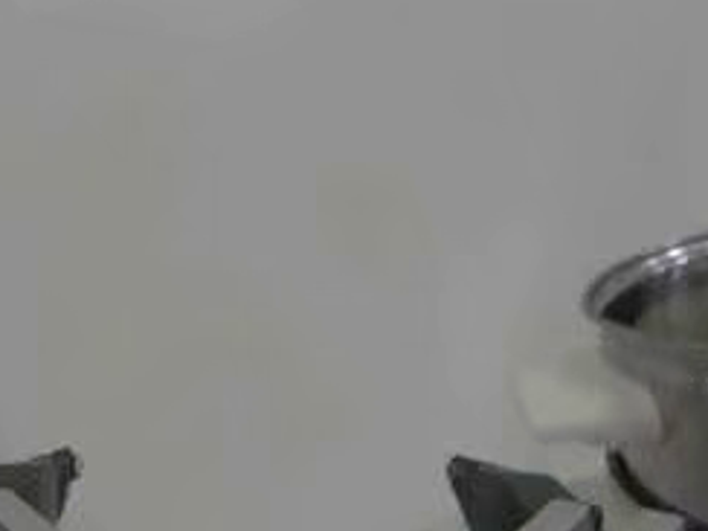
Comparing how far pixel [680, 416] and pixel [233, 161] are from the camera, the nearer is pixel [680, 416].
The distance between the lens and pixel [486, 129] is 71 cm.
The distance from the camera to pixel [172, 300] is 71 cm.
From the camera, pixel [111, 509] is more distant than pixel [523, 407] by 32 cm.
From where the picture was taken, pixel [311, 419] is about 72 cm away.
